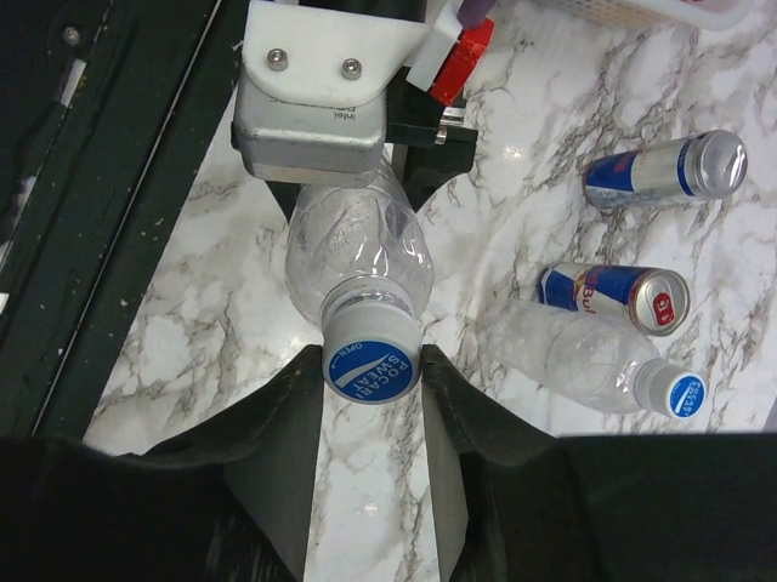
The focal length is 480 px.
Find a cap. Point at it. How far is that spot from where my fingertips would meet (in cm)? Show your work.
Where the fingertips would meet: at (372, 356), depth ~ 14.9 cm
Cap: at (668, 388), depth ~ 26.6 cm
Ahead = object depth - fingertip depth = 26.6 - 14.9 = 11.7 cm
Right of the fingertips ~ 16.2 cm
Down from the fingertips ~ 3.4 cm
Total distance = sqrt(ahead**2 + right**2 + down**2) = sqrt(11.7**2 + 16.2**2 + 3.4**2) = 20.3 cm
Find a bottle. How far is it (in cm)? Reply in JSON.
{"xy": [359, 272], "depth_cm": 16.1}
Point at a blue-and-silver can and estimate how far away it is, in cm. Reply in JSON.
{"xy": [699, 169], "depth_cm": 35.1}
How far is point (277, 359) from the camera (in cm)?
41.5
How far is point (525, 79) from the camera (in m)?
0.449
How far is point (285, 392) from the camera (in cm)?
10.4
